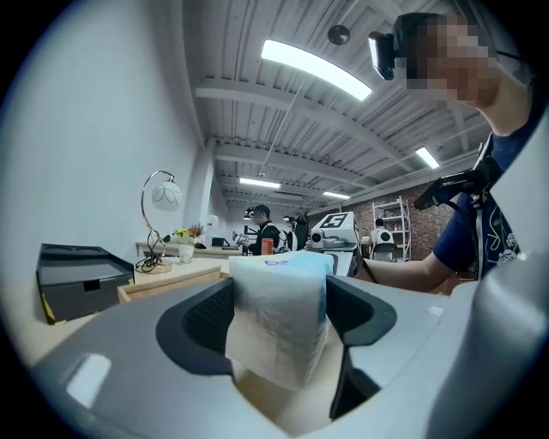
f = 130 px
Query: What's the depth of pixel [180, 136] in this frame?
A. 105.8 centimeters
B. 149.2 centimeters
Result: B
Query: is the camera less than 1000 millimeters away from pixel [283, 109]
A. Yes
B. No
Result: B
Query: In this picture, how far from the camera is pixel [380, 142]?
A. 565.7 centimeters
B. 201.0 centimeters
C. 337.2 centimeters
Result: B
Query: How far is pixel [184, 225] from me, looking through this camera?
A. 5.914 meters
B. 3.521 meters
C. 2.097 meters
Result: C
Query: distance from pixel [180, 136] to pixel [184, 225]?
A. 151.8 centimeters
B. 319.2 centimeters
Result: A
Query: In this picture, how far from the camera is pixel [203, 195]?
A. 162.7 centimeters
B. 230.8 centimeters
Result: B
